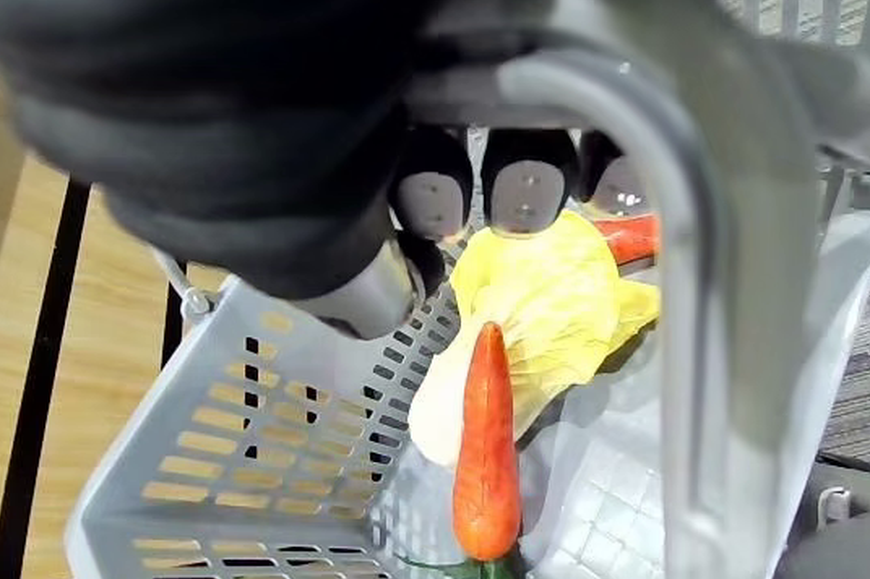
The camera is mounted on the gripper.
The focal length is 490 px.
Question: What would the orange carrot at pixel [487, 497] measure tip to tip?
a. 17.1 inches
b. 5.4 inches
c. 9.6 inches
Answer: b

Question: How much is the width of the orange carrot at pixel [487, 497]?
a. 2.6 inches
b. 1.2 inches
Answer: b

